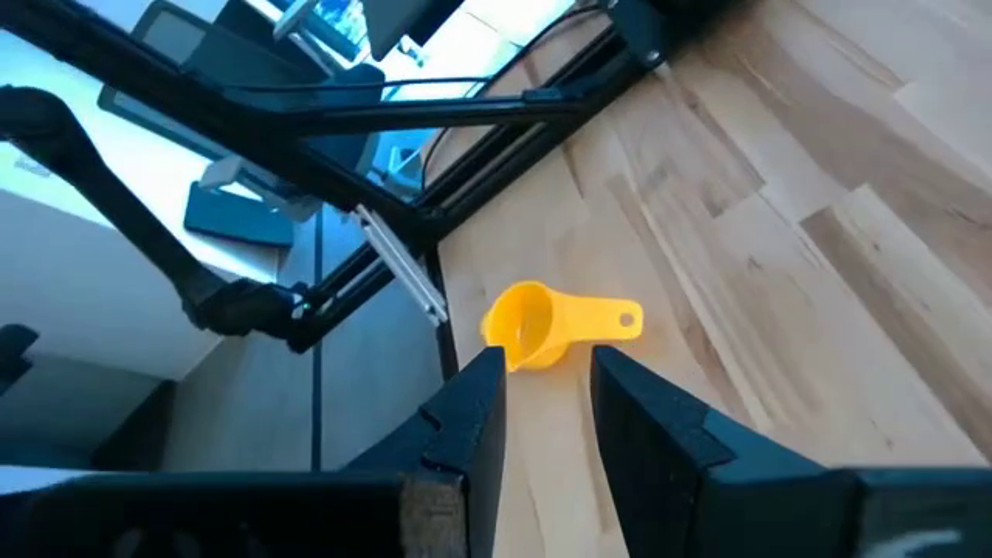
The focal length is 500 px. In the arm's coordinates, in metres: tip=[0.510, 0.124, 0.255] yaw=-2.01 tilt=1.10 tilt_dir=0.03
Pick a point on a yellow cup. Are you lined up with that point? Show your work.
Yellow cup: at (538, 318)
Spot straight below the gripper: (837, 501)
Error right in the image ≈ -0.174 m
Error up in the image ≈ 0.158 m
Image right, in the arm's axes = (cos(yaw), sin(yaw)) = (cos(-2.01), sin(-2.01)) = (-0.425, -0.905)
Image up, in the arm's axes = (-sin(yaw), cos(yaw)) = (0.905, -0.425)
Move = error right * image right + error up * image up = -0.174 * (-0.425, -0.905) + 0.158 * (0.905, -0.425) = (0.217, 0.090) m
Goal = tip + move = (0.510, 0.124) + (0.217, 0.090) = (0.727, 0.214) m
Length of the move = sqrt(0.217^2 + 0.090^2) = 0.235 m
Lined up (within 0.02 m)? 0.235 >= 0.02, so no
